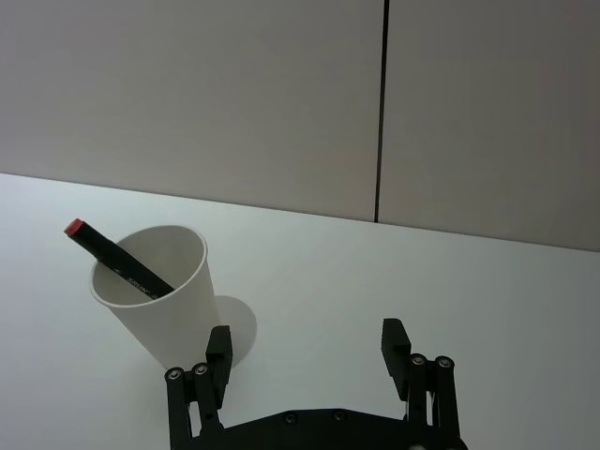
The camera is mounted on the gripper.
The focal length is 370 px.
Quick one: how much further out is point <82, 142> than point <401, 290> in cm? Roughly is fine. Answer: 14
distance camera the cup @ <160, 300>
In cm, please. Roughly is fine. Answer: 25
Okay, the red cap @ <76, 228> versus point <243, 62>: which one's closer to the camera? Answer: red cap @ <76, 228>
What's the z-distance of point <584, 180> from the camera in cm? Roughly is fine. Answer: 35
Camera-to-point <328, 24> range in cm? Roughly is fine. Answer: 34
